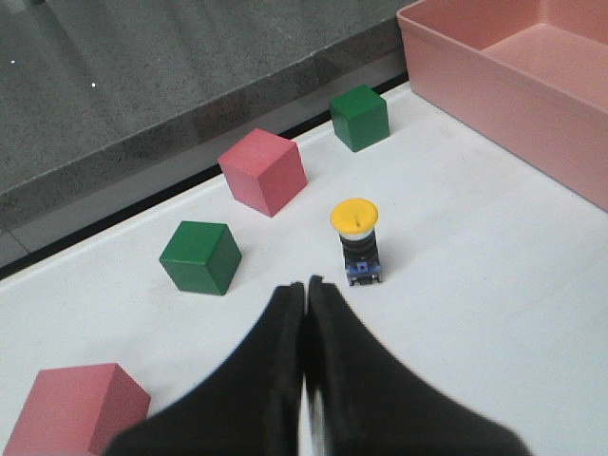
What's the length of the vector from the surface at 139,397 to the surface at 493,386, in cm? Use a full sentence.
The vector from the surface at 139,397 to the surface at 493,386 has a length of 26.0 centimetres.

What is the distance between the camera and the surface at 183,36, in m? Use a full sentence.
The camera is separated from the surface at 183,36 by 0.637 metres.

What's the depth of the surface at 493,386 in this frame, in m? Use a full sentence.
The distance from the camera to the surface at 493,386 is 0.326 metres.

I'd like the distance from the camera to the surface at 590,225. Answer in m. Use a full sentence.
From the lens, the surface at 590,225 is about 0.397 metres away.

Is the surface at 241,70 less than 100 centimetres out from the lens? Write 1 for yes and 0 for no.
1

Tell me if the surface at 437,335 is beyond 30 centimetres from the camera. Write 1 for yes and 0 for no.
1

